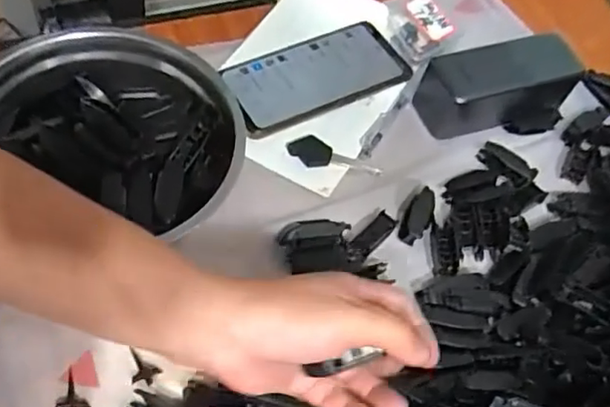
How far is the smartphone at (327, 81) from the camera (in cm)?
51.7
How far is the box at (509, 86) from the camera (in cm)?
50.6
